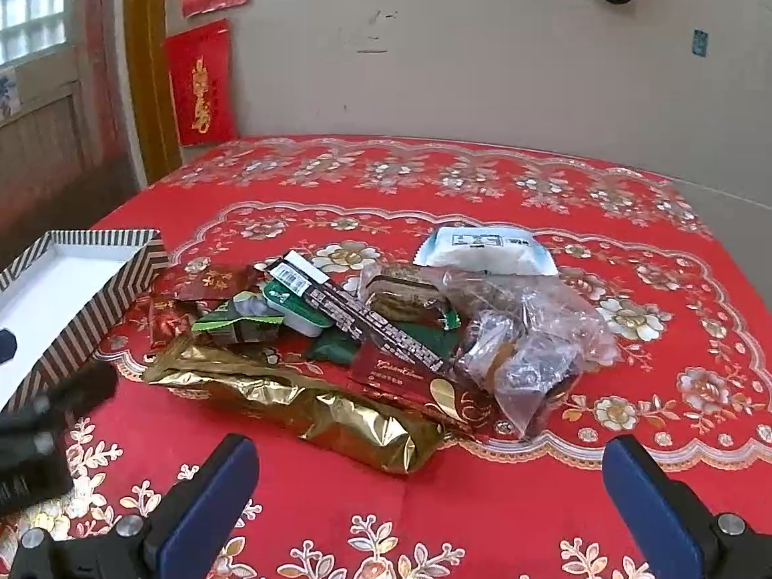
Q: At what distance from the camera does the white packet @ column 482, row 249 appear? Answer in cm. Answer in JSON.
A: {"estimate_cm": 25.6}
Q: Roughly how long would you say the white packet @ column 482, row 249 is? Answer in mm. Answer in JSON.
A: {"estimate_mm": 85}
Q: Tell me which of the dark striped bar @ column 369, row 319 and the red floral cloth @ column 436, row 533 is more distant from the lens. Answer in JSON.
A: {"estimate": "dark striped bar"}
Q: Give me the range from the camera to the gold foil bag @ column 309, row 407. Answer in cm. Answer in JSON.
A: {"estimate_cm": 20.4}
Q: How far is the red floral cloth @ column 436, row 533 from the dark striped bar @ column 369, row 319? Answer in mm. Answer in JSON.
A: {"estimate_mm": 133}
